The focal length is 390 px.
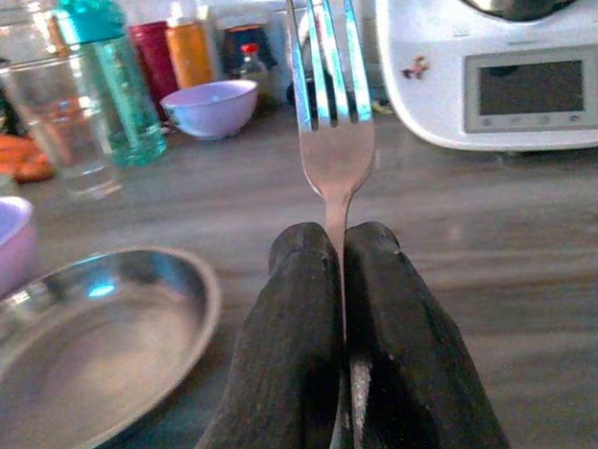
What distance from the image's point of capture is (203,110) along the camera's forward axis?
50.3 cm

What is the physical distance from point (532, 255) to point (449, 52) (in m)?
0.24

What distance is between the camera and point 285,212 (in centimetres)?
34.7

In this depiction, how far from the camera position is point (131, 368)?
0.21m

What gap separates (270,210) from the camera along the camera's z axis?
1.162ft

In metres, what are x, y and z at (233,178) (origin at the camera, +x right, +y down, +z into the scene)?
(-0.073, -0.051, 0.428)

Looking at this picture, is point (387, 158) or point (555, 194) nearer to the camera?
point (555, 194)

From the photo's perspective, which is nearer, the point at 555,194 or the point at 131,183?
the point at 555,194

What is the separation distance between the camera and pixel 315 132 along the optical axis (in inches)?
4.61

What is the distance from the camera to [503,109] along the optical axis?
37.0cm

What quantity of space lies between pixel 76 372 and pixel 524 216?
32.3cm

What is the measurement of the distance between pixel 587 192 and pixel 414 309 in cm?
33.8

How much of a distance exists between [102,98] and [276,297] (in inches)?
18.10

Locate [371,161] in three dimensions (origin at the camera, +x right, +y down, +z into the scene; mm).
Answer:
(21, -18, 112)

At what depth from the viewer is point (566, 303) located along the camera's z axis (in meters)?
0.22

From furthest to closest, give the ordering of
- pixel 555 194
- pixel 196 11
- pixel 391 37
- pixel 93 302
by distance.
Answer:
pixel 196 11
pixel 391 37
pixel 555 194
pixel 93 302

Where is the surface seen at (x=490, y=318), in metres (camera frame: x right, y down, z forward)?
(0.107, 0.052, 0.217)

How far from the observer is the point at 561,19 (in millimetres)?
372

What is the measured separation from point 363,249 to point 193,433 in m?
0.14

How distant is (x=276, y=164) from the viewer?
445 mm

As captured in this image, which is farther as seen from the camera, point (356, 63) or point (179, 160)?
point (179, 160)

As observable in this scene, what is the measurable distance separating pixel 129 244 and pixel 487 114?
1.151 ft

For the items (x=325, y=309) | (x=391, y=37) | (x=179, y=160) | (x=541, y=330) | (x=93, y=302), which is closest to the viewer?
(x=325, y=309)
